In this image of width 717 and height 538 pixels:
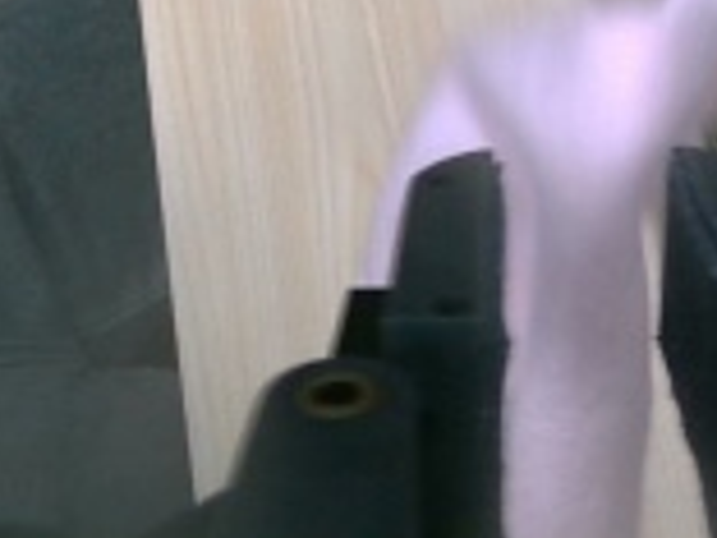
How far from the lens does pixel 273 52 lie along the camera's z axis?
1.164ft

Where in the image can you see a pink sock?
[567,314]

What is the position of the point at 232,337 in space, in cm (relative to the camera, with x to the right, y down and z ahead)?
(-4.0, 2.2, 33.9)

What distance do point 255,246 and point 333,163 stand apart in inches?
1.49

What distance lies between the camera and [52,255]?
0.470 m

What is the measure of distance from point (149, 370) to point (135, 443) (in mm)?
48

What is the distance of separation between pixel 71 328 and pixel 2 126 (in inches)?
3.77

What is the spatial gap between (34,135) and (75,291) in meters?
0.073

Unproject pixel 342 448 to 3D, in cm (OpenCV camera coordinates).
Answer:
(-0.1, 1.2, 6.7)

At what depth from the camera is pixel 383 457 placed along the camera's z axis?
0.216ft

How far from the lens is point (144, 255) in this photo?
19.03 inches

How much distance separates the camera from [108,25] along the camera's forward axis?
470 mm

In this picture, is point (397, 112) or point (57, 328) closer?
point (397, 112)

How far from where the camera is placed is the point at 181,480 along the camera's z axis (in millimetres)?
437

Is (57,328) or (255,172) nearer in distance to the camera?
(255,172)

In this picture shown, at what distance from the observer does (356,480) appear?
6.4 cm

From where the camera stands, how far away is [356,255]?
33.3 cm
